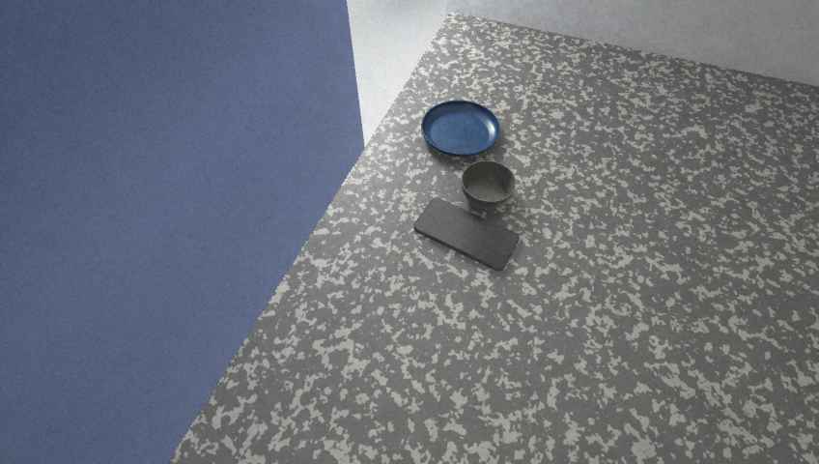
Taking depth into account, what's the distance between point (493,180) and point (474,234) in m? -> ~0.119 m.
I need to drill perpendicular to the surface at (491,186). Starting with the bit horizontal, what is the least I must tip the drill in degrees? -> ~89 degrees.
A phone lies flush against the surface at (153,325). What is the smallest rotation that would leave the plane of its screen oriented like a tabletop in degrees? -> ~90 degrees.
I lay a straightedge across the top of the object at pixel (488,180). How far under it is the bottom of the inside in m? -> ~0.032 m.
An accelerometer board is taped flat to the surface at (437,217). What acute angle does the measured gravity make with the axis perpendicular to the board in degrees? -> ~0 degrees.
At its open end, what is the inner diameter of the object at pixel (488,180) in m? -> ~0.082 m.
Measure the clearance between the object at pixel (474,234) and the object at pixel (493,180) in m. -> ~0.013 m.
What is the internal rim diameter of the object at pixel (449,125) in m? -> ~0.136 m.
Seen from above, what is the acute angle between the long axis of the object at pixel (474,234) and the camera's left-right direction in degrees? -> ~31 degrees.
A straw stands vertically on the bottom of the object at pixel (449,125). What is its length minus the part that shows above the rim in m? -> ~0.016 m.
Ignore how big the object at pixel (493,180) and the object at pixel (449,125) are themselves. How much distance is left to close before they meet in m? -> ~0.033 m.
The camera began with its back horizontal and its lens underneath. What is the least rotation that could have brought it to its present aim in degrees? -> ~34 degrees.
